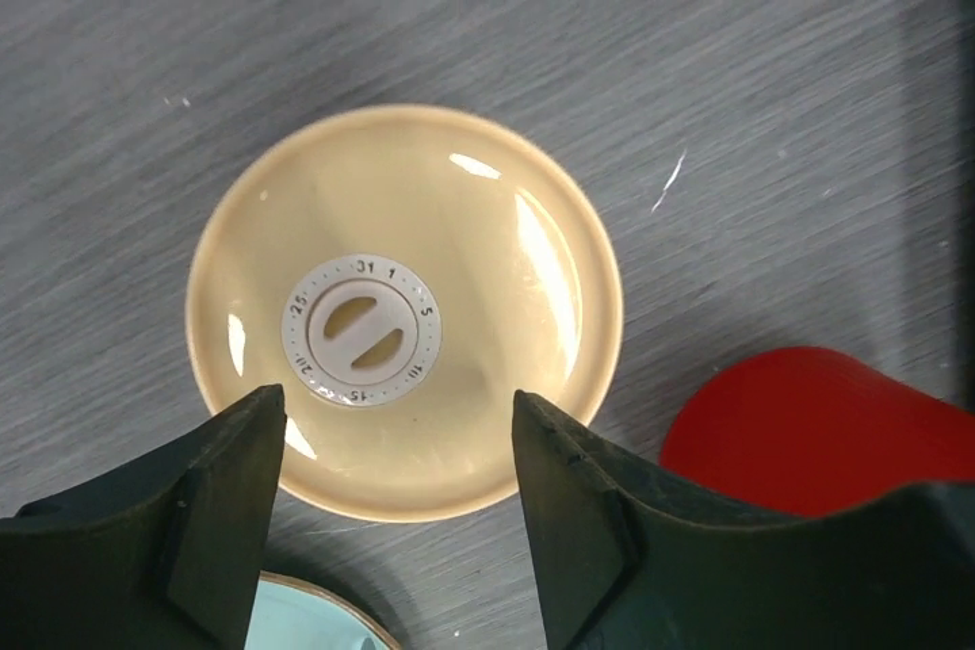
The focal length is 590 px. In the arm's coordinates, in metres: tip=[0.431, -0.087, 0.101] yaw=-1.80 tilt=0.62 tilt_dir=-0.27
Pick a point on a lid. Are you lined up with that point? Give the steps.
Lid: pixel (404, 287)
Going straight down, the gripper lands at: (396, 386)
Offset right in the picture ≈ 0.002 m
Offset up in the picture ≈ 0.027 m
Picture right, in the arm's axes = (cos(yaw), sin(yaw)) = (cos(-1.80), sin(-1.80)) = (-0.227, -0.974)
Picture up, in the arm's axes = (-sin(yaw), cos(yaw)) = (0.974, -0.227)
Move = offset right * picture right + offset up * picture up = 0.002 * (-0.227, -0.974) + 0.027 * (0.974, -0.227) = (0.026, -0.008) m
New position = tip + move = (0.431, -0.087) + (0.026, -0.008) = (0.457, -0.095) m
Length of the move = sqrt(0.026^2 + (-0.008)^2) = 0.027 m
Lined up (within 0.02 m)? 0.027 >= 0.02, so no
